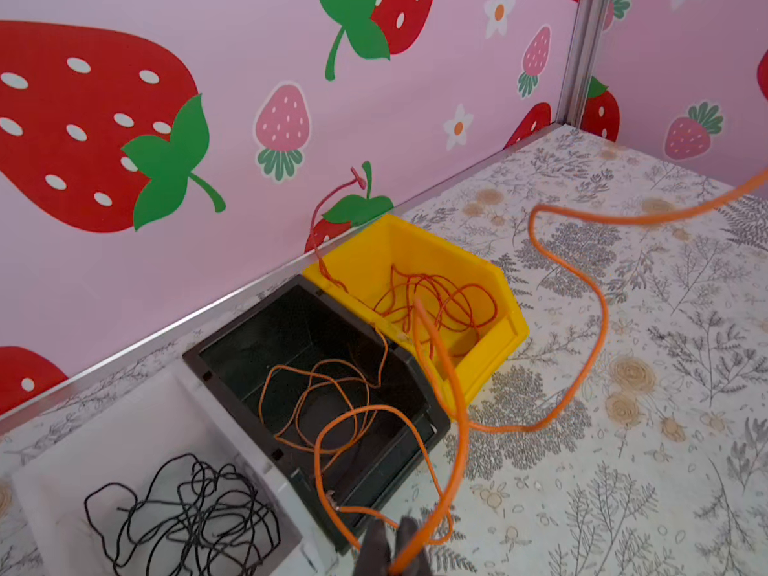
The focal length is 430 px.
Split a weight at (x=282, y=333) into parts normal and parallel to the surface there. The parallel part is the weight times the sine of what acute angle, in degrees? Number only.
89
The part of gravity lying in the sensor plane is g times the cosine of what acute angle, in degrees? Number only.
43
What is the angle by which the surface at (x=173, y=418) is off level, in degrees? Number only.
80
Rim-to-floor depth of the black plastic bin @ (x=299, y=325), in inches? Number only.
3.1
